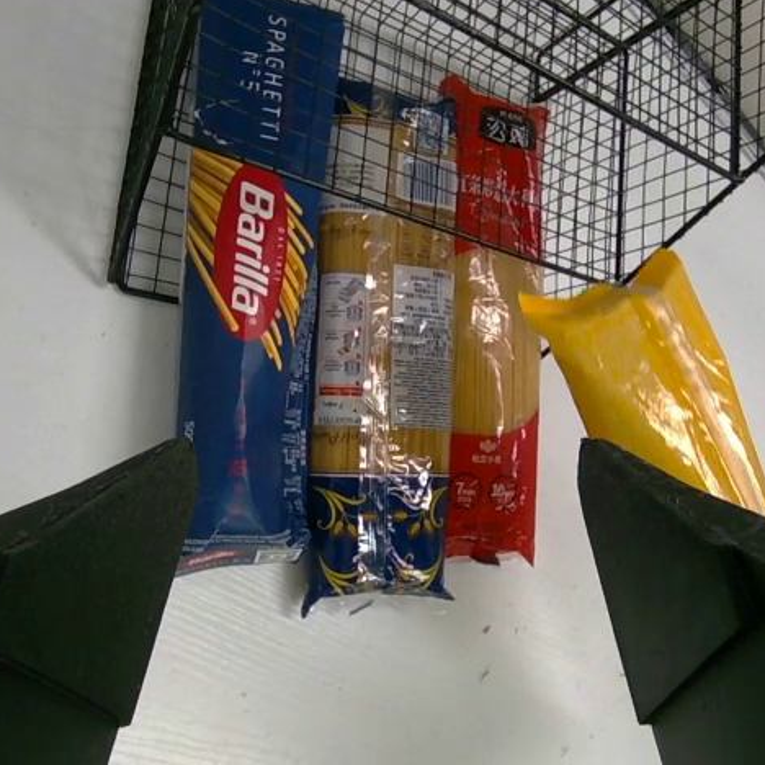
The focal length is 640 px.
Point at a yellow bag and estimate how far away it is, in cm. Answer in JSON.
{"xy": [657, 389], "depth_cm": 26.9}
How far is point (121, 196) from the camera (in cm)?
29.8
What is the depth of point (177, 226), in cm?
31.5
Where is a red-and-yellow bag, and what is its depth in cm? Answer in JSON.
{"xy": [494, 389], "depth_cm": 37.0}
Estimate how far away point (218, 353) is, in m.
0.271
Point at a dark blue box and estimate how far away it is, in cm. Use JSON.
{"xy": [249, 291], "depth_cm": 27.7}
